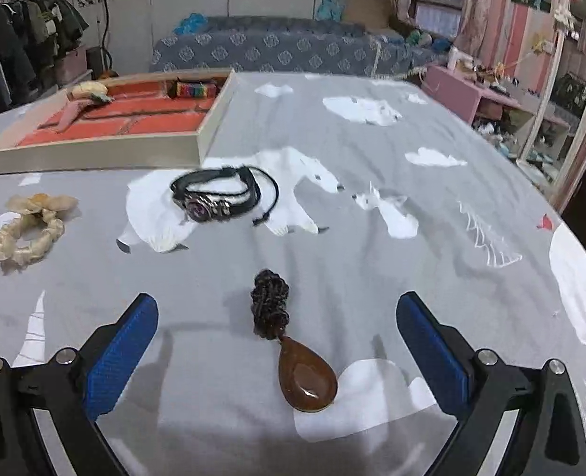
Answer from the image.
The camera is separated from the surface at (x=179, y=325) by 141 millimeters.
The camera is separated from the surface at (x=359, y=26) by 2663 millimeters.
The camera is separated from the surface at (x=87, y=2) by 1860 millimeters.
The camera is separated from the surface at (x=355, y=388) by 124 millimeters.
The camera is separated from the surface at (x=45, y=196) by 170 millimeters.
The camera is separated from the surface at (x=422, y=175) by 259 millimeters.
